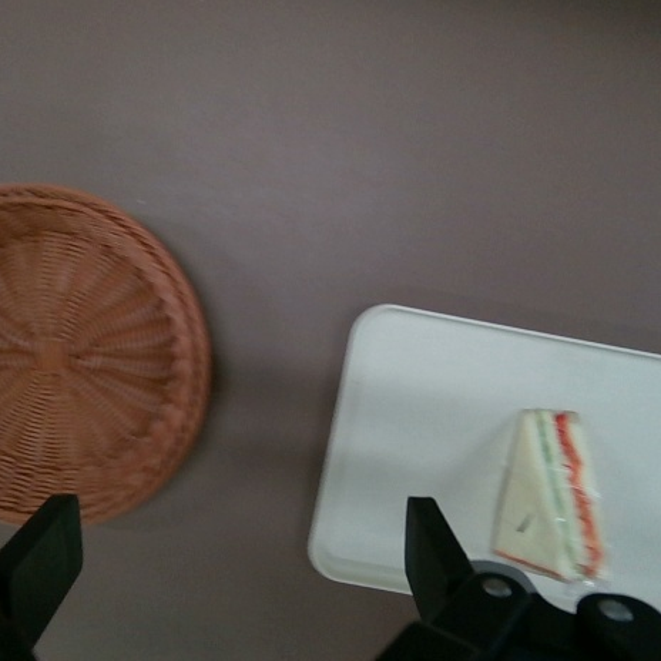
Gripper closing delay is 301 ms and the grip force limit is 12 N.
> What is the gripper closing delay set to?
301 ms
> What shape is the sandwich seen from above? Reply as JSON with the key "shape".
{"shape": "triangular wedge"}
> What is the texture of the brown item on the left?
It has a woven wicker texture with strands fanning out from the middle.
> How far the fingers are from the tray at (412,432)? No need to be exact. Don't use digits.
thirty-seven centimetres
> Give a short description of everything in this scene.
A round woven basket sits at the left on a plain grey-brown surface, partly cut off by the edge of the photo. At the lower right is a white tray holding a wrapped sandwich wedge. Black gripper parts show along the bottom edge.
